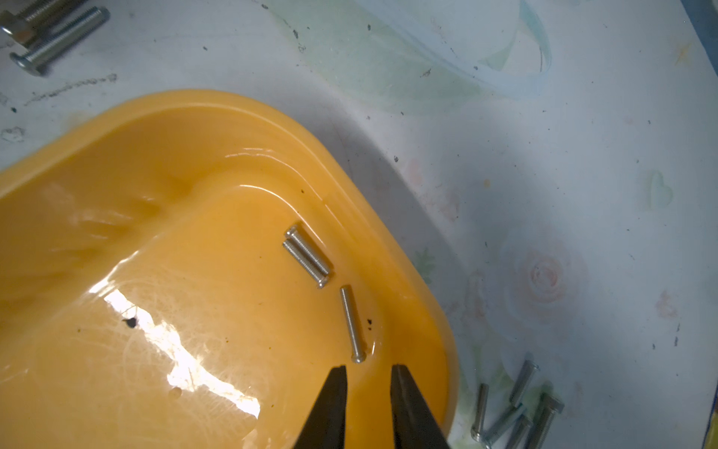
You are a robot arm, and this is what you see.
Input: Guess how far the point at x=126, y=359 is from the lens. Answer in a sentence.
Output: The camera is separated from the point at x=126, y=359 by 12.8 cm.
Input: Guess how far the point at x=369, y=89 is from the lens. Answer in a sentence.
Output: The camera is separated from the point at x=369, y=89 by 16.9 cm.
Input: Guess how far the point at x=573, y=81 is from the lens. Answer in a sentence.
Output: The camera is separated from the point at x=573, y=81 by 21.9 cm.
Input: Guess how far the point at x=427, y=75 is from the lens. Answer in a sentence.
Output: The camera is separated from the point at x=427, y=75 by 18.1 cm.
Input: Guess how far the point at x=255, y=435 is from the lens. Answer in a sentence.
Output: The camera is separated from the point at x=255, y=435 by 14.4 cm.
Input: Guess how far the point at x=308, y=269 is from the lens. Answer in a sentence.
Output: The camera is separated from the point at x=308, y=269 by 15.1 cm.
